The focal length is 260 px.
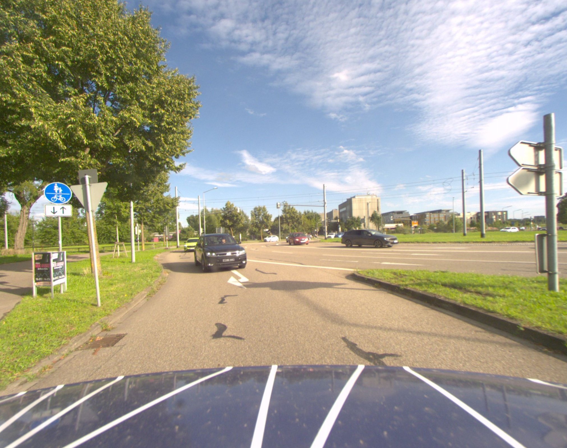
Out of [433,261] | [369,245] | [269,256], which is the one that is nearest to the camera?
[433,261]

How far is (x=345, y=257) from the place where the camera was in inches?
585

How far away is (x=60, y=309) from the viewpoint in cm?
567

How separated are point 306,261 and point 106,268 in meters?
10.9

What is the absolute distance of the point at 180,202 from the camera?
29310 millimetres

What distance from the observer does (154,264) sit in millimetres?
14134

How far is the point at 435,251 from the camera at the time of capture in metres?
15.6

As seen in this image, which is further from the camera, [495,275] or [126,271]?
[126,271]

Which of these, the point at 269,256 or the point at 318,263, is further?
the point at 269,256

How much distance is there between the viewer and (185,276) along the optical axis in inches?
418

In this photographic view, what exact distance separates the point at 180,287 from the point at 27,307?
3692 millimetres

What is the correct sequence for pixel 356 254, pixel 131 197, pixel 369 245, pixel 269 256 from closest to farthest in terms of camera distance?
pixel 131 197
pixel 356 254
pixel 269 256
pixel 369 245

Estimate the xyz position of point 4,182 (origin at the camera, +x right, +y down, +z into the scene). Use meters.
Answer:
(-8.61, -1.26, 7.69)

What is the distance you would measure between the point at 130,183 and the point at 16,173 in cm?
424

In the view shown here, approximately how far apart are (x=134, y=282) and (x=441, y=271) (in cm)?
1101

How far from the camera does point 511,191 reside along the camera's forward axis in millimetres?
4701

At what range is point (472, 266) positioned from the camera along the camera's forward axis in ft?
33.2

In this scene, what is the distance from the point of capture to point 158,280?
929 centimetres

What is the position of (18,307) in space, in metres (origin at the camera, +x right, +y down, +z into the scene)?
(-6.66, 2.10, 6.11)

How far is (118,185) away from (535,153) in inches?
552

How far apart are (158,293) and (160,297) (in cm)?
59

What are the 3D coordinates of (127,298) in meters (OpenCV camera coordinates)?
(-4.13, 1.96, 6.52)

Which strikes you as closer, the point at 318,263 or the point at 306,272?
the point at 306,272
